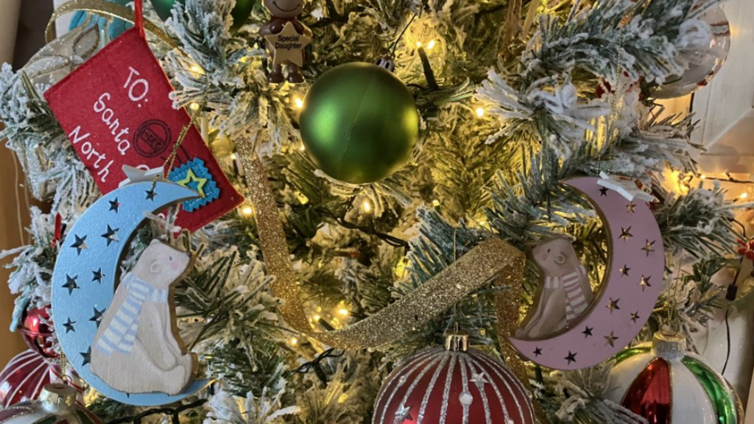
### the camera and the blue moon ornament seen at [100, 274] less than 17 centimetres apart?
No

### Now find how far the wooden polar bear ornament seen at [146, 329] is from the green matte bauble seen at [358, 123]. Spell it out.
Sixteen centimetres

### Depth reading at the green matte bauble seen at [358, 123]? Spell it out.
Forty-three centimetres

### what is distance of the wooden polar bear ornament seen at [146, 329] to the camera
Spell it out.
Forty-one centimetres

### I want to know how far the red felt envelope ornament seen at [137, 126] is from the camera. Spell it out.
Forty-six centimetres

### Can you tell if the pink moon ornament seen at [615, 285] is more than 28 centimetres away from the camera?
Yes

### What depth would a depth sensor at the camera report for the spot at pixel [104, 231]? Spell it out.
Forty-two centimetres

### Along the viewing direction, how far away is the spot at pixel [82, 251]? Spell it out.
Forty-two centimetres

